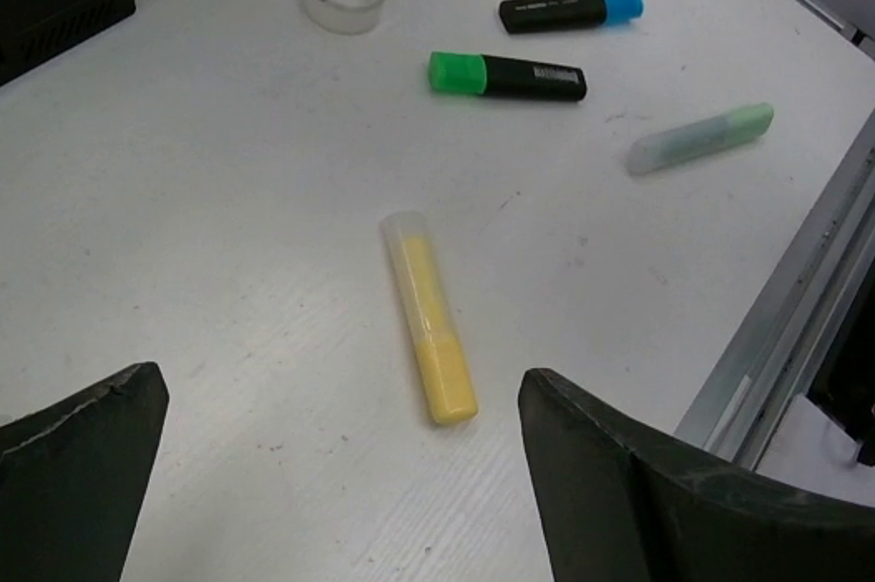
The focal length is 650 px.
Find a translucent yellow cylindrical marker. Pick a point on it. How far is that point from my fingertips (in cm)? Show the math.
Where the fingertips would meet: pixel (339, 381), depth ≈ 14.9 cm
Translucent yellow cylindrical marker: pixel (439, 352), depth ≈ 33.0 cm
Ahead = object depth - fingertip depth = 33.0 - 14.9 = 18.1 cm
Right of the fingertips ≈ 4.4 cm
Down from the fingertips ≈ 0.6 cm
Straight-line distance = √(ahead² + right² + down²) = √(18.1² + 4.4² + 0.6²) = 18.6 cm
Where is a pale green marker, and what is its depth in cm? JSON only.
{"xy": [738, 126], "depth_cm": 43.3}
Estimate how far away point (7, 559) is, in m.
0.088
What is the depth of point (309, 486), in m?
0.308
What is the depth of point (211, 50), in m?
0.386
